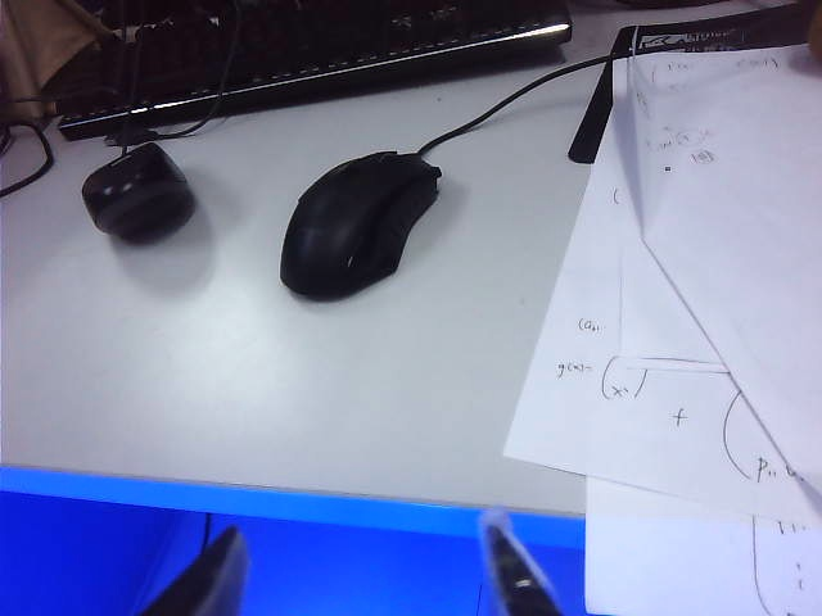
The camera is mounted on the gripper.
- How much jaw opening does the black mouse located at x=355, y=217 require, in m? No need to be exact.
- 0.06 meters.
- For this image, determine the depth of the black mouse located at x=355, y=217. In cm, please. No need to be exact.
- 30 centimeters.
